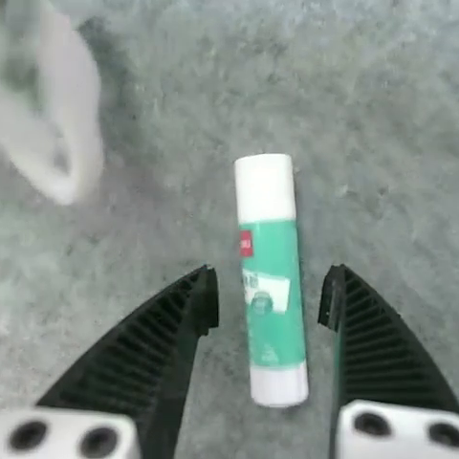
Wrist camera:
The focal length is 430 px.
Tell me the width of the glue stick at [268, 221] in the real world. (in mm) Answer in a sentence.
The true width of the glue stick at [268, 221] is 20 mm.
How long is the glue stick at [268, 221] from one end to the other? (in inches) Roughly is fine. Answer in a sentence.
From one end to the other, the glue stick at [268, 221] is roughly 3 in.
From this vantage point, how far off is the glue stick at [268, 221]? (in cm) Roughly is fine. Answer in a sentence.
The glue stick at [268, 221] has a depth from the camera of 14 cm.
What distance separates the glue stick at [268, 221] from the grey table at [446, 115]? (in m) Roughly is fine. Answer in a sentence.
Measured in 3D, the distance from the glue stick at [268, 221] to the grey table at [446, 115] is 0.07 m.
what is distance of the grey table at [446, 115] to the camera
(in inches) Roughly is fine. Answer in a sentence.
The range from the camera to the grey table at [446, 115] is 6 in.
